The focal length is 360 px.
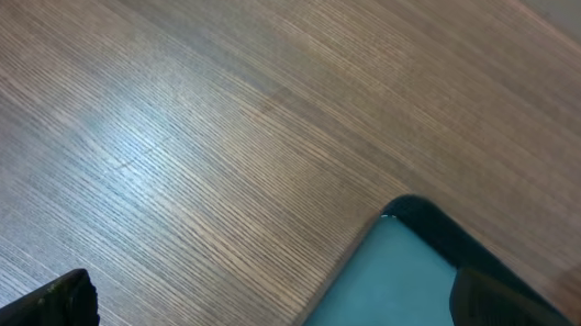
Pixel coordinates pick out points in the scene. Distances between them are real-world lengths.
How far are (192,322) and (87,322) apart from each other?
0.153 m

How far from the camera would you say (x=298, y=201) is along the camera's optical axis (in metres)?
0.267

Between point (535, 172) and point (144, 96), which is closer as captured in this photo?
point (144, 96)

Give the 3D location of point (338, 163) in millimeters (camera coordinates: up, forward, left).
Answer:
(0, 282, -38)

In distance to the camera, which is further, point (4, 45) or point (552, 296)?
point (552, 296)

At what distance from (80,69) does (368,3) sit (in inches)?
9.99

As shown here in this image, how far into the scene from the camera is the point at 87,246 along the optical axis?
0.228m

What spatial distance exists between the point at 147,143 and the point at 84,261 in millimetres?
90

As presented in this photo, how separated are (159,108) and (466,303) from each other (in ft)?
0.778

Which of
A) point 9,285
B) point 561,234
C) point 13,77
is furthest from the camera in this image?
point 561,234

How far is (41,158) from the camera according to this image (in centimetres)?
23.6

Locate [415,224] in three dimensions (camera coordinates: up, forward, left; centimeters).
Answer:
(-4.5, 26.4, -9.1)

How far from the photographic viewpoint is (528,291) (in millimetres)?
244

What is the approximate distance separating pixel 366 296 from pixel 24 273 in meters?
0.226

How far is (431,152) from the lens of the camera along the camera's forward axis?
11.91 inches

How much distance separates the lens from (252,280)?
24.4cm

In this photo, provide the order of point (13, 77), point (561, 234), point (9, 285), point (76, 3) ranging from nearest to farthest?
point (9, 285)
point (13, 77)
point (76, 3)
point (561, 234)

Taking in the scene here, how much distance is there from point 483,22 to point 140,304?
0.390 m

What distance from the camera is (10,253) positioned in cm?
21.7

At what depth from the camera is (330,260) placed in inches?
10.21

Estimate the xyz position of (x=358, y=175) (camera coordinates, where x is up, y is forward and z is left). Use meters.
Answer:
(-0.009, 0.283, -0.053)

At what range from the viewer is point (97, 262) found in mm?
226

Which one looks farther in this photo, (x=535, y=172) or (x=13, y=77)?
(x=535, y=172)
